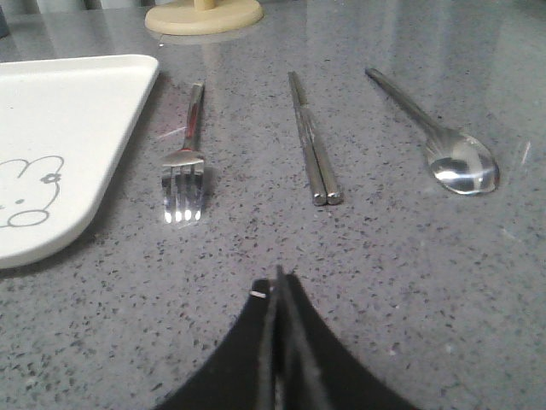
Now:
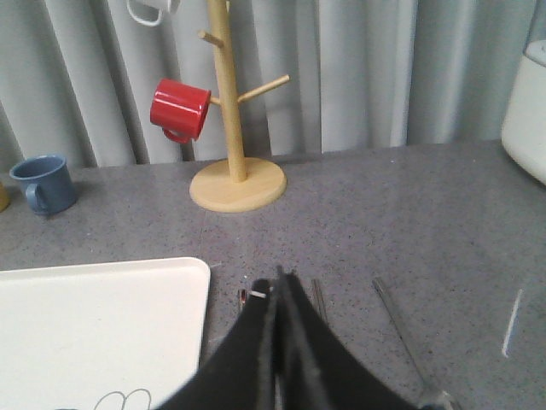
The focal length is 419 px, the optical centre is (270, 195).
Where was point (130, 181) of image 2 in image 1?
[75, 19]
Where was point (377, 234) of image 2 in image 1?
[371, 41]
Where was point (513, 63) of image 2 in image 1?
out of view
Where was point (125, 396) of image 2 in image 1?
[29, 162]
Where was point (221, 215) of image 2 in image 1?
[181, 37]
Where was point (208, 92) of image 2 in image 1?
out of view
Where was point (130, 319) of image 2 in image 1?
[50, 107]
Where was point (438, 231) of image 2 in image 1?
[446, 36]
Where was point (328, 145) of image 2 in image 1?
out of view
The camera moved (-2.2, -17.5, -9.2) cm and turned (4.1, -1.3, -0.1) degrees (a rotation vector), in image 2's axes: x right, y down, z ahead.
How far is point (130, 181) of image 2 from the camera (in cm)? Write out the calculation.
In image 1: (75, 19)
Lens distortion: small
Corrected for the turn = (75, 19) rotated by (-4.1, 1.3, 0.1) degrees = (92, 55)
Parallax in y = 55 - 181 = -126 px
Pixels from centre = 55 - 195 = -140 px
Depth = (focal length * move down - pixels from centre * move ahead) / parallax = (419 * (-17.5) - (-140) * (-9.2)) / (-126) = (-7332.5 - 1288) / (-126) = -8620.5 / (-126) = 68.4 cm
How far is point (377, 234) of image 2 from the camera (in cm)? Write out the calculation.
In image 1: (371, 41)
Lens distortion: small
Corrected for the turn = (371, 41) rotated by (-4.1, 1.3, 0.1) degrees = (379, 74)
Parallax in y = 74 - 234 = -160 px
Pixels from centre = 74 - 195 = -121 px
Depth = (focal length * move down - pixels from centre * move ahead) / parallax = (419 * (-17.5) - (-121) * (-9.2)) / (-160) = (-7332.5 - 1113.2) / (-160) = -8445.7 / (-160) = 52.8 cm
